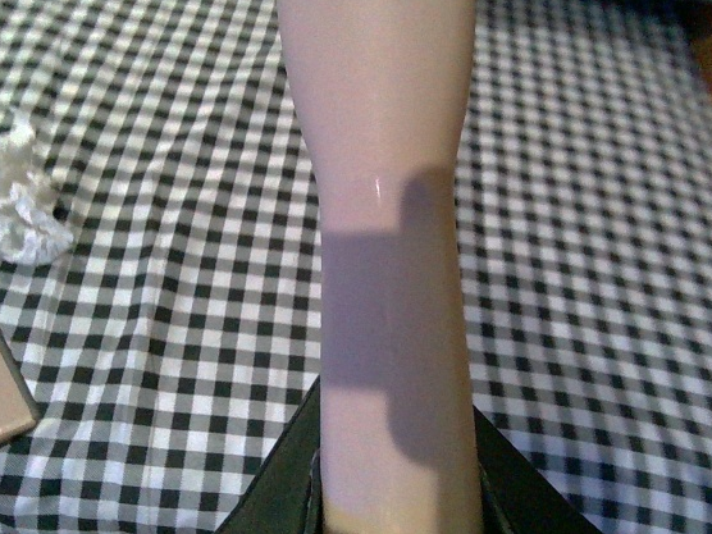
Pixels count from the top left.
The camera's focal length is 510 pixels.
> For the spot at column 286, row 369 and the spot at column 163, row 23, whose distance to the camera is larger? Tell me briefly.
The spot at column 163, row 23, by depth.
> Which sits in front relative to the camera, the spot at column 53, row 51 or the spot at column 237, row 258? Tell me briefly.
It's the spot at column 237, row 258.
> depth from camera for the spot at column 612, row 46
Tell me briefly.
The camera is 52 centimeters from the spot at column 612, row 46.
> The spot at column 176, row 379: more than 59 centimeters from the lens or not? Reply YES or NO.
NO
> Compute the depth of the spot at column 45, row 105 in camera coordinates. Tell me briefly.
It's 36 centimeters away.
> How far is the spot at column 176, row 379 located from the spot at column 53, row 51? Tell me briefly.
Looks like 29 centimeters.
